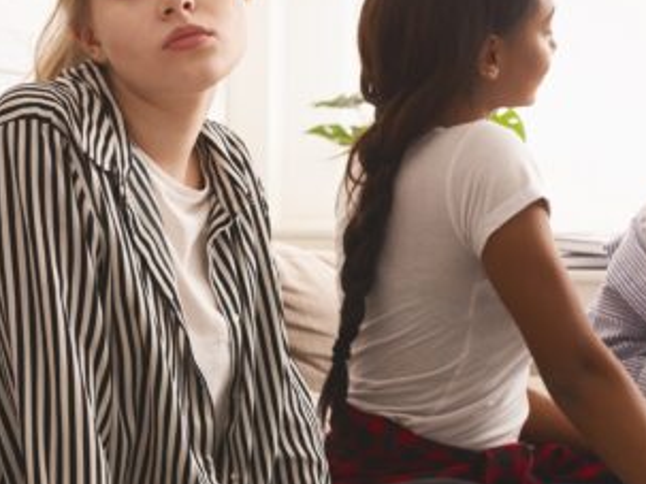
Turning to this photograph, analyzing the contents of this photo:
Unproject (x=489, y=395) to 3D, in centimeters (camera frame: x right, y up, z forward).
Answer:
(18, -17, 163)

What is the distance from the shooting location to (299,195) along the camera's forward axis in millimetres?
4132

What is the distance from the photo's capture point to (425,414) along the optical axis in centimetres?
162

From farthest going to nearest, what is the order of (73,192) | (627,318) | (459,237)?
(627,318)
(459,237)
(73,192)

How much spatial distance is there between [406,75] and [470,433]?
0.40m

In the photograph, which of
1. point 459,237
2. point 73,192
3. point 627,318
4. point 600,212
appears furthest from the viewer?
point 600,212

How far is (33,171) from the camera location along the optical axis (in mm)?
1286

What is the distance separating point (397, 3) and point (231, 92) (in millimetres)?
2452

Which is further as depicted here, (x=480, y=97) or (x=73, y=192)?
(x=480, y=97)

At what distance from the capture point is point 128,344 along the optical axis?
1.33 m

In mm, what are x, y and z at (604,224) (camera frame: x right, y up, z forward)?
(719, 43, 3761)

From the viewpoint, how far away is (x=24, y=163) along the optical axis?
50.7 inches

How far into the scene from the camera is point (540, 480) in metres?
1.87

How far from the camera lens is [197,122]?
1.51 metres

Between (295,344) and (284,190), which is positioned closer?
(295,344)

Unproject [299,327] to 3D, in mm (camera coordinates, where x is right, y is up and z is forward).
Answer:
(-35, -129, 2248)

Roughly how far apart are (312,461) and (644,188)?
94.8 inches

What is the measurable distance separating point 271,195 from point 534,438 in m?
2.27

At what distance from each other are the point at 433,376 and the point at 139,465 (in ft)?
1.28

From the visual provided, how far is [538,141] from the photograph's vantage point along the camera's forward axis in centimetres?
385

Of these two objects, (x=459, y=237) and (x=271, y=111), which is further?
(x=271, y=111)

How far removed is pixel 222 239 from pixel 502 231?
284 mm

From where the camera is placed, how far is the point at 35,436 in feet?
4.00
